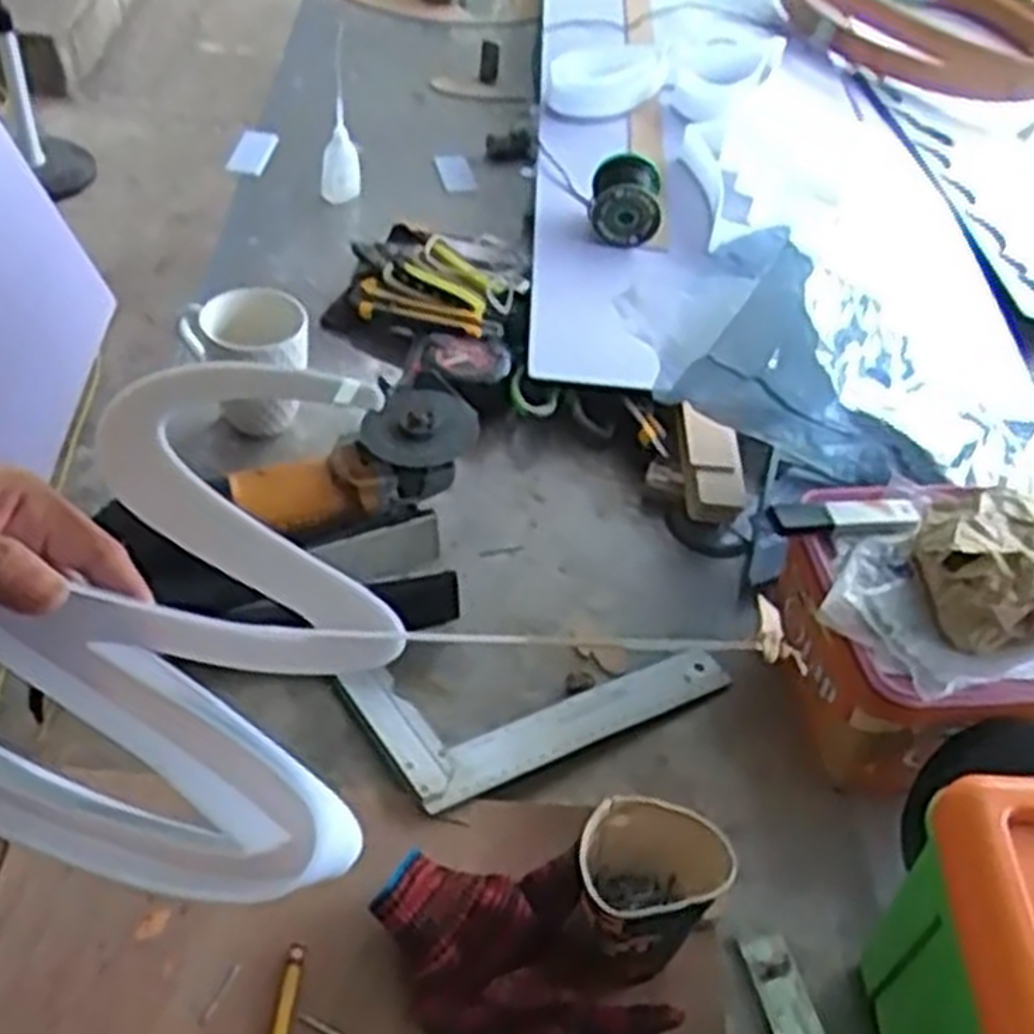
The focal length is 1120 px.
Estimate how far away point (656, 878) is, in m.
0.59
